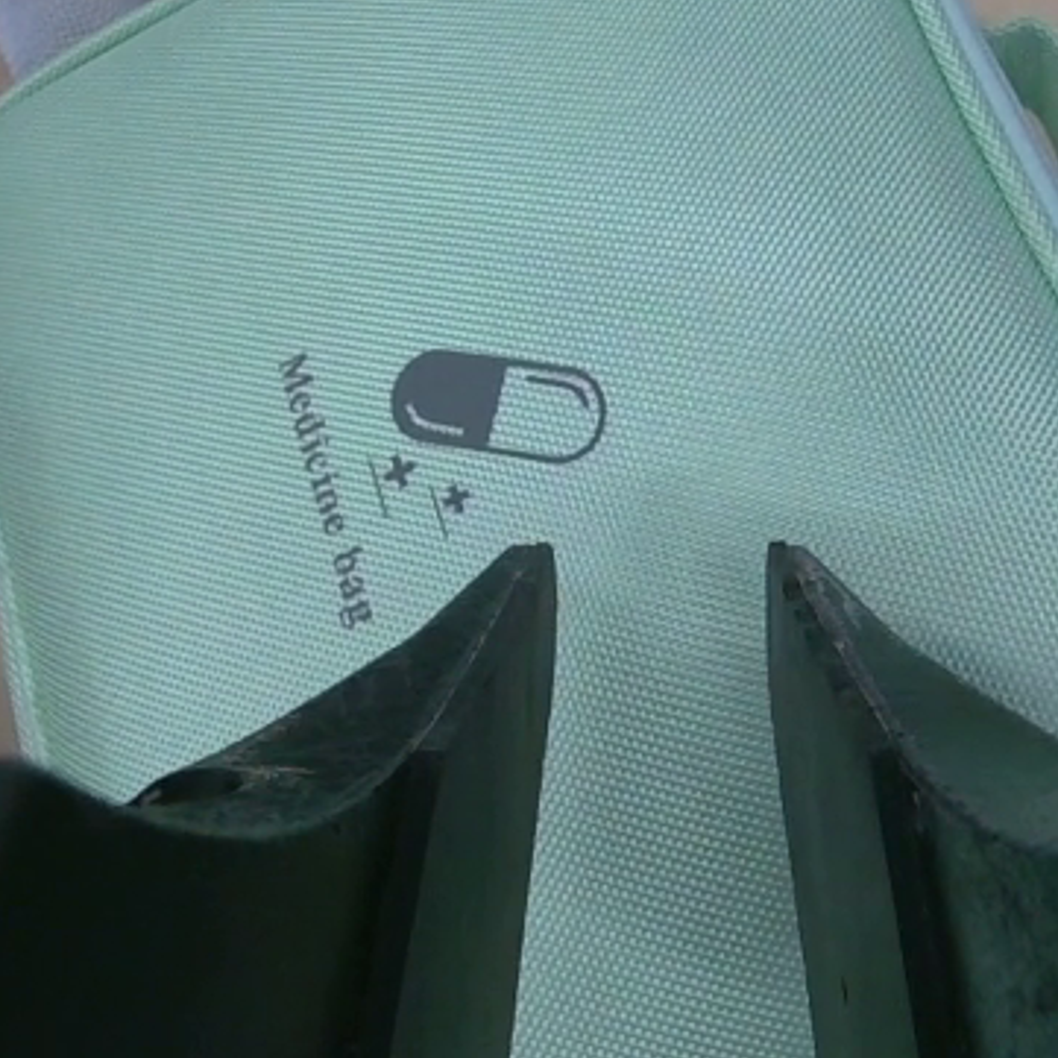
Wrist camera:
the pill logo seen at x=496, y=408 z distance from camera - 199 mm
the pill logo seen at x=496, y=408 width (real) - 16 mm
